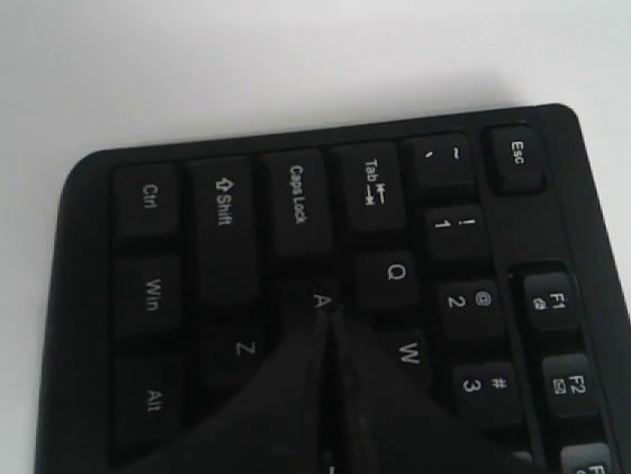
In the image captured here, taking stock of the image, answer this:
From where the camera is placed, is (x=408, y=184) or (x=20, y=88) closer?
(x=408, y=184)

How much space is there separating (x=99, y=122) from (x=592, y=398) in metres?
0.15

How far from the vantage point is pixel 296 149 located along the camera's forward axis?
0.14 meters

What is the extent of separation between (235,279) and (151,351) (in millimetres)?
25

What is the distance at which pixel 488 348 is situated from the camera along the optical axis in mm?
130

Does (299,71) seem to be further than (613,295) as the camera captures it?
Yes

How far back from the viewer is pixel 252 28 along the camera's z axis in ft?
0.57

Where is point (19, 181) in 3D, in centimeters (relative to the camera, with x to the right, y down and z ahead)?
(-8.4, -1.6, 15.9)

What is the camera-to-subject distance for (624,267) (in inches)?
6.15

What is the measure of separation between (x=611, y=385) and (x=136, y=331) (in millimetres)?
111

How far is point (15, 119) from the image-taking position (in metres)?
0.16

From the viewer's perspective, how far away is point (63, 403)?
0.13 metres

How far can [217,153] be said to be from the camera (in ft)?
0.48

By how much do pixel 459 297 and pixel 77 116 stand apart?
0.12 m

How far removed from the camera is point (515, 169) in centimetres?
14.0

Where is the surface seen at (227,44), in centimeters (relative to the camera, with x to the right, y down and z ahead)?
(-2.7, -6.0, 17.2)

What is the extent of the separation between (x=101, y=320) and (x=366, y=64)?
0.11 metres

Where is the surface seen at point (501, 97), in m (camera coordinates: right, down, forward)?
(0.057, -0.043, 0.169)

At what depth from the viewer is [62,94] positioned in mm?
166

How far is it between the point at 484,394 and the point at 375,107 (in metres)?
0.09
